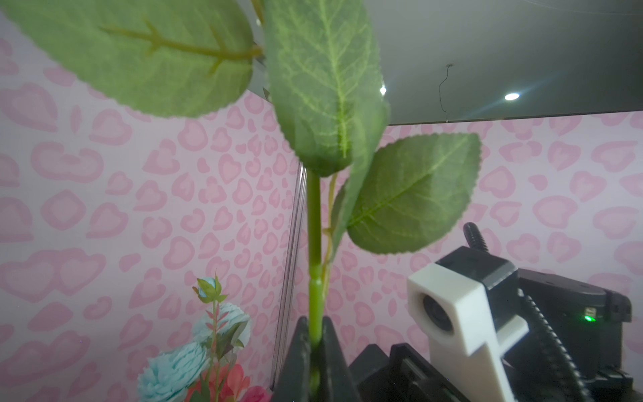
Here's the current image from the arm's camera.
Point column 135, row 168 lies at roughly 45 cm from the camera.
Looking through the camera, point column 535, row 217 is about 53 cm away.
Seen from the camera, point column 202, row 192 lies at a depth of 57 cm.
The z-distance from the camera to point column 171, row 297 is 53 cm.
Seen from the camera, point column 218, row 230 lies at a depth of 61 cm.
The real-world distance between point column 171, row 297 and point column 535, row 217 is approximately 88 cm.
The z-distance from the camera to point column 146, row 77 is 6 cm.
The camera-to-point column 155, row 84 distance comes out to 7 cm.
